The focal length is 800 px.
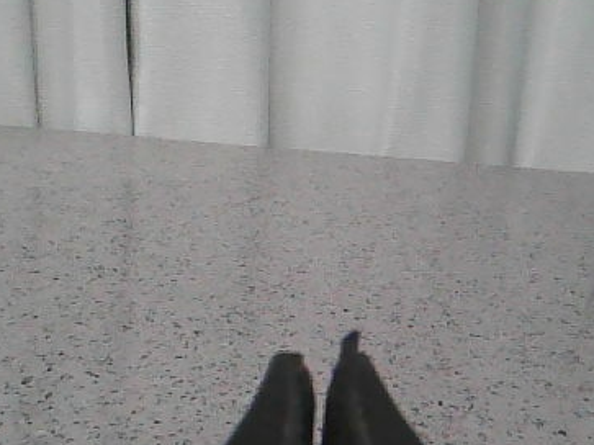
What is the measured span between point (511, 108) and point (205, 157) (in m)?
0.24

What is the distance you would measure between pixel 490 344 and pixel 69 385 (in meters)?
0.18

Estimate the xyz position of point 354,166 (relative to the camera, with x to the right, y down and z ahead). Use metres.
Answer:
(0.043, -0.042, 0.602)

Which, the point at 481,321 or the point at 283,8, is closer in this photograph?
the point at 481,321

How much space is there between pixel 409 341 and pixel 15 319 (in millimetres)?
171

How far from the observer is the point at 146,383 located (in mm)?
316

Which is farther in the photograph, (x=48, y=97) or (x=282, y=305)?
(x=48, y=97)

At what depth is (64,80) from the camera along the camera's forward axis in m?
0.60

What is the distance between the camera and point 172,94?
602mm

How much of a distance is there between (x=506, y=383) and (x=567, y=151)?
342 mm

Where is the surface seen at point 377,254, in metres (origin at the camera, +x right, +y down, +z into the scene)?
(0.045, 0.018, 0.450)

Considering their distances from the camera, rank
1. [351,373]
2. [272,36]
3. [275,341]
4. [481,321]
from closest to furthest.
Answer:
[351,373], [275,341], [481,321], [272,36]

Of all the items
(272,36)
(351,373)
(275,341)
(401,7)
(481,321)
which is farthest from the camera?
(272,36)

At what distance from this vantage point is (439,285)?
41.7 cm

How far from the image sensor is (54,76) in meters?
0.60

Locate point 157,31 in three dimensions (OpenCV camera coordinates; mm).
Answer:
(-100, -138, 581)

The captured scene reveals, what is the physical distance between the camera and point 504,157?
2.109 ft

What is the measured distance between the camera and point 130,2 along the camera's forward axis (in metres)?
0.58

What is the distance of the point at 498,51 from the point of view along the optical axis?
616mm

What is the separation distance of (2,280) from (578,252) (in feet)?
1.04

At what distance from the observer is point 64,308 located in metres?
0.37

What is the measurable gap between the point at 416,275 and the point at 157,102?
27.1 cm

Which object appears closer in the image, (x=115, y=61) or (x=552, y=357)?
(x=552, y=357)
